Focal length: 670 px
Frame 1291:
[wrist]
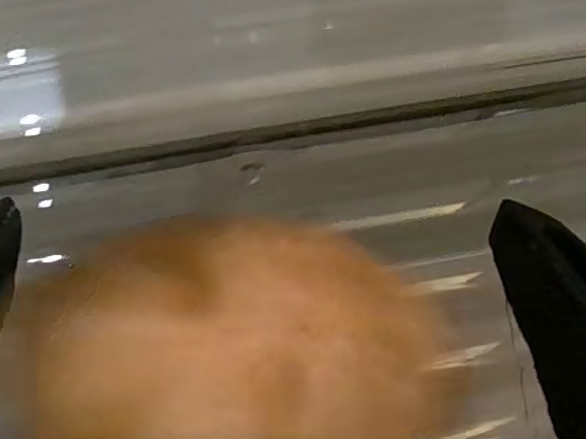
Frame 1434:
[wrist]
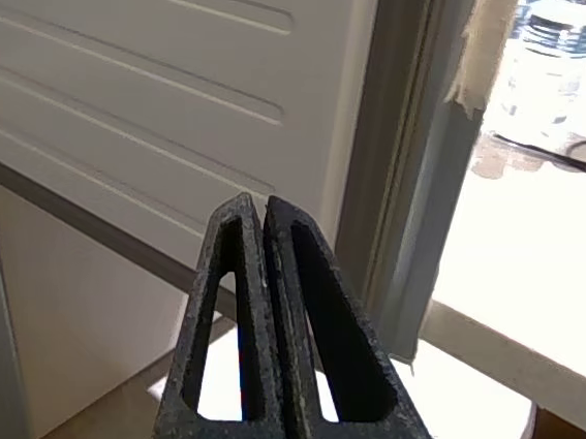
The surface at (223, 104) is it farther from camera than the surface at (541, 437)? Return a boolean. False
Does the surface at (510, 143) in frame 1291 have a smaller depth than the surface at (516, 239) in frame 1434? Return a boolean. True
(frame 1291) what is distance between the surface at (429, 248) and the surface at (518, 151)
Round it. Approx. 0.05m
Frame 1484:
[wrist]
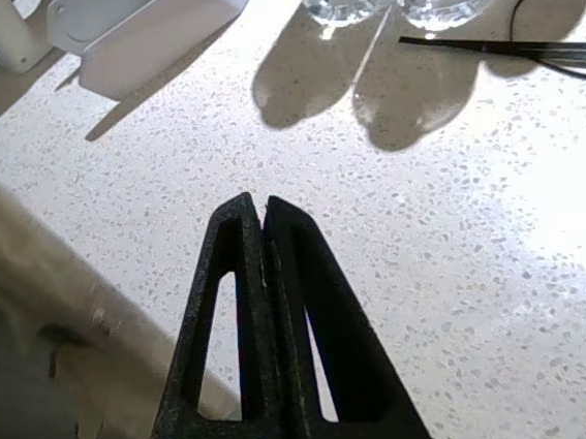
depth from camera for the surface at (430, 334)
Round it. Approx. 0.37m
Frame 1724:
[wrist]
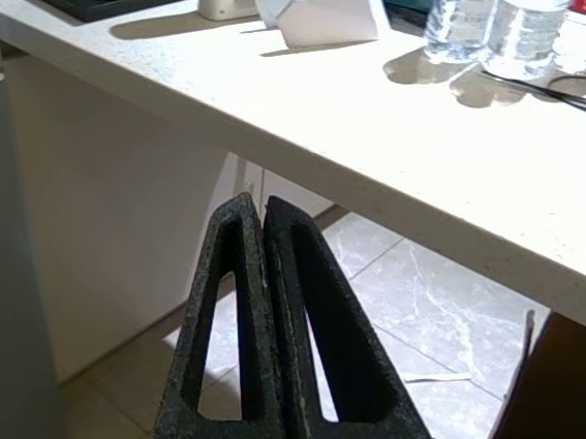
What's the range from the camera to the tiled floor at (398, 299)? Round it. Approx. 1.68m
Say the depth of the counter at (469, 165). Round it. Approx. 0.60m
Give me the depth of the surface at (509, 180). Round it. Approx. 0.59m
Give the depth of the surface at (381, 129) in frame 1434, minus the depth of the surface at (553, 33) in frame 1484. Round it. -0.08m
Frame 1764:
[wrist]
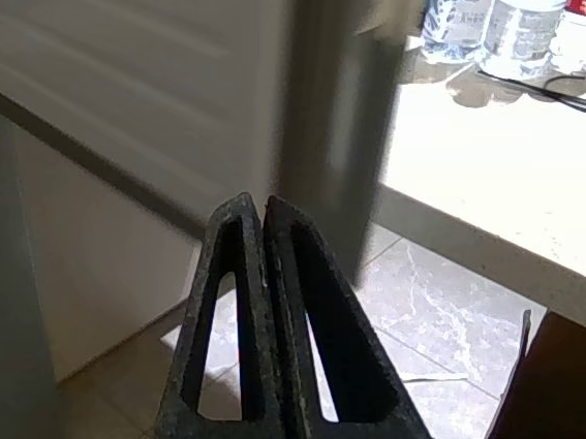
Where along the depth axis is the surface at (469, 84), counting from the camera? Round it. Approx. 0.74m
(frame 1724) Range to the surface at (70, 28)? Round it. Approx. 0.80m
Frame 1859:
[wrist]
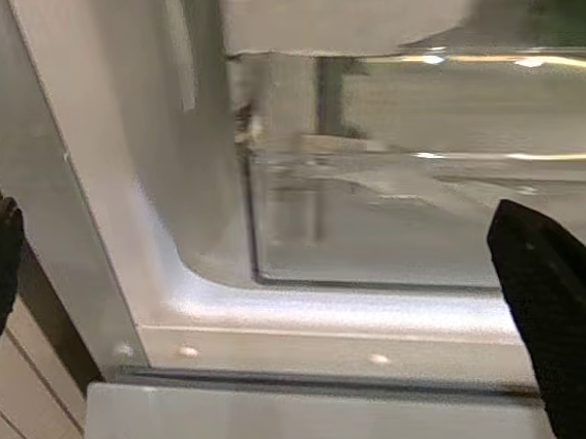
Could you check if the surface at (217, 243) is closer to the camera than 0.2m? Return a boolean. False
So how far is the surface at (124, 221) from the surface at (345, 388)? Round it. Approx. 0.14m
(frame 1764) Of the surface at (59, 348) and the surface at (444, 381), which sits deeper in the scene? The surface at (444, 381)
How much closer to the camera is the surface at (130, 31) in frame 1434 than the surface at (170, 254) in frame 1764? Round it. 0.95m
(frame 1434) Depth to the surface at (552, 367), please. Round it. Approx. 0.45m
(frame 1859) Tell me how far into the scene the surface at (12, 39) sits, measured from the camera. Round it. Approx. 0.17m
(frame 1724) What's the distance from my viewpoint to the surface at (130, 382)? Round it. Approx. 1.37m
